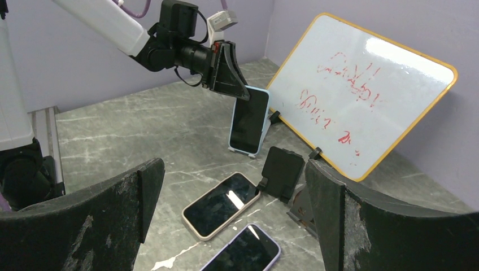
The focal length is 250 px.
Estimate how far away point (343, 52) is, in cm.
56.7
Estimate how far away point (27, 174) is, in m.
0.40
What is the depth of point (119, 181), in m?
0.10
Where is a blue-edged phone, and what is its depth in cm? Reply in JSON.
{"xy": [250, 125], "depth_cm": 55.5}
